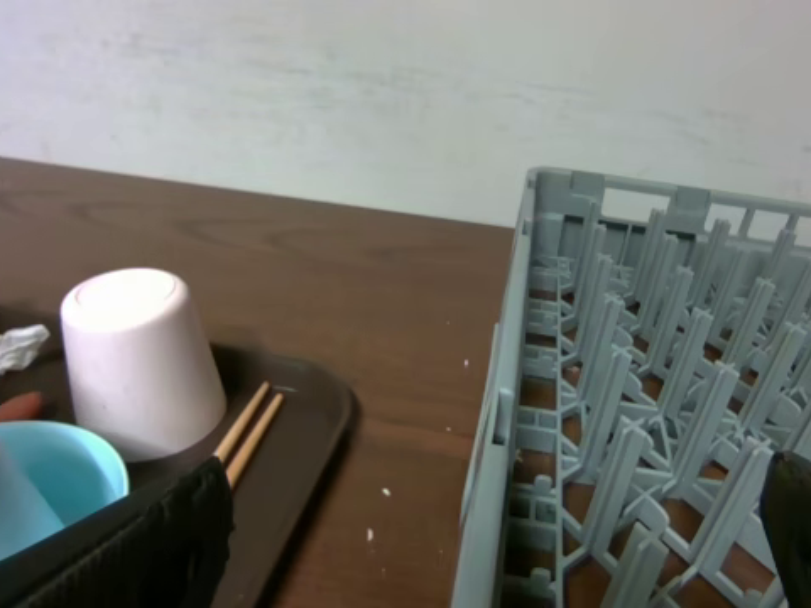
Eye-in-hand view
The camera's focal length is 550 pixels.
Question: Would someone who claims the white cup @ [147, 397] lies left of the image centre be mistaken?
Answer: no

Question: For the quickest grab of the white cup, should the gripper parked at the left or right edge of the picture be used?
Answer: left

